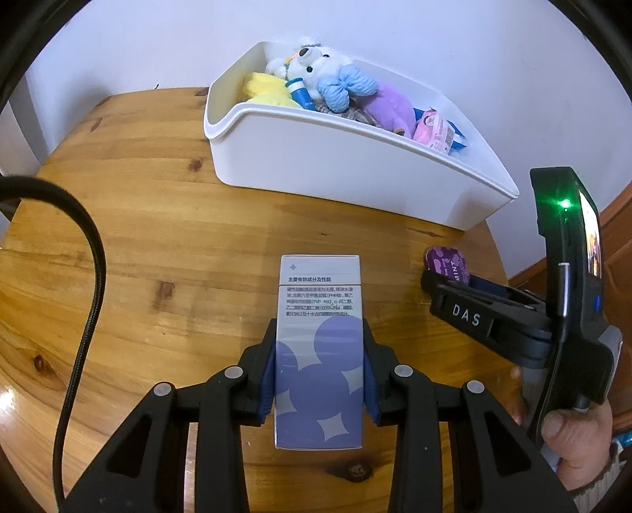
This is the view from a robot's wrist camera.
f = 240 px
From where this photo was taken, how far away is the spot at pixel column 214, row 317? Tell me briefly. Its depth is about 15.1cm.
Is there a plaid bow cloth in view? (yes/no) No
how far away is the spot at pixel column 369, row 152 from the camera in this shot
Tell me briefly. That's 17.1cm.
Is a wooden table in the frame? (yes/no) Yes
